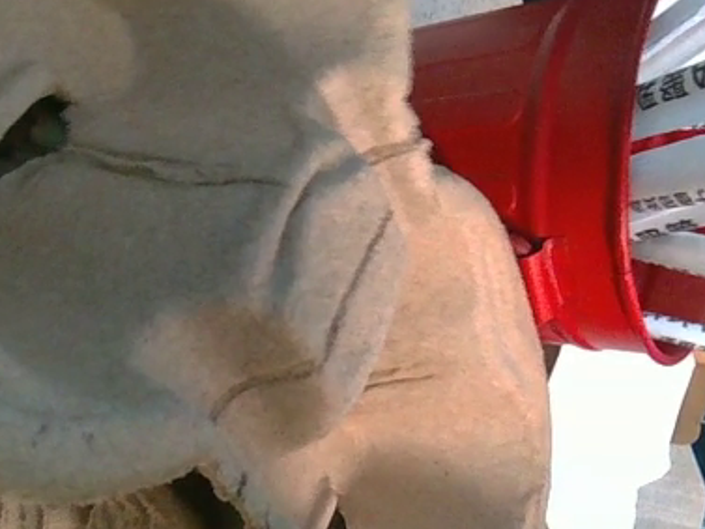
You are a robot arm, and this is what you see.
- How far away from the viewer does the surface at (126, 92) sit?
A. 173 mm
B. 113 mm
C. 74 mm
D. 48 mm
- B
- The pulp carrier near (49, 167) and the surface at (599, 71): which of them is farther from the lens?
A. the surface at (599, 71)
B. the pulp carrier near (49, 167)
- A
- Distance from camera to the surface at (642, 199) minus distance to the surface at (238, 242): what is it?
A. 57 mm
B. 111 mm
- A
